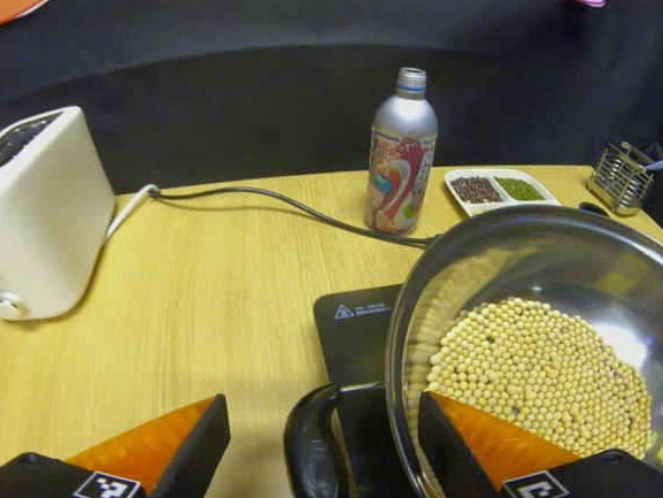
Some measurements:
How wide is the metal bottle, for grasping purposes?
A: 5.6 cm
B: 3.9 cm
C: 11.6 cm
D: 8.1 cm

A

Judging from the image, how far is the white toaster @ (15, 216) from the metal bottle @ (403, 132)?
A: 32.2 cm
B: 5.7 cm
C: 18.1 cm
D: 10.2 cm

A

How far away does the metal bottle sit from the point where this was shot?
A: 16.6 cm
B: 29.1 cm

B

